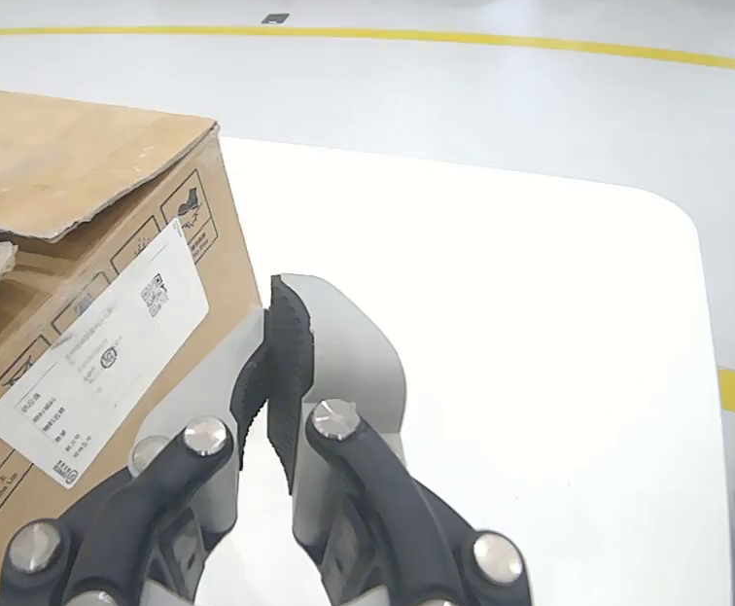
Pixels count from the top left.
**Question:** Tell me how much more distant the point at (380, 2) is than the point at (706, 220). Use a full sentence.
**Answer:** With the point at (706, 220) set to zero depth, the point at (380, 2) sits at 3.1 feet.

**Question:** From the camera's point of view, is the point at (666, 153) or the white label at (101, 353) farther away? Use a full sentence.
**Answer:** In terms of distance to the camera, between the white label at (101, 353) and the point at (666, 153) the larger belongs to the point at (666, 153).

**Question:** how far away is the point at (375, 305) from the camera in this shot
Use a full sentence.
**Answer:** The distance from the camera to the point at (375, 305) is 1.2 feet.

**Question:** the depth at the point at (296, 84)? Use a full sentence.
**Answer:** The camera sees the point at (296, 84) at a depth of 6.0 feet.

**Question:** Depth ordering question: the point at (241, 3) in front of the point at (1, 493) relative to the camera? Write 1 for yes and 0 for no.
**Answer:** 0

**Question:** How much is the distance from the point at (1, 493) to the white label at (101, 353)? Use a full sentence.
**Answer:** The segment joining the point at (1, 493) and the white label at (101, 353) has a length of 0.2 feet.

